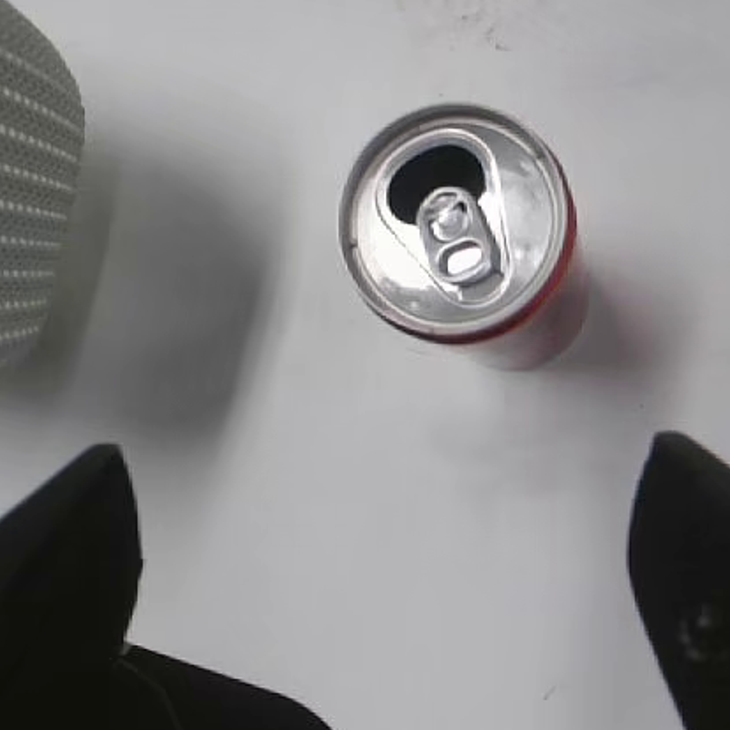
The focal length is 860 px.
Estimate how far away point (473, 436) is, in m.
0.313
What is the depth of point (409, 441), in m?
0.318
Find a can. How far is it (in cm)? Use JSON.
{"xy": [459, 237], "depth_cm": 17.8}
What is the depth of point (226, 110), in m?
0.349
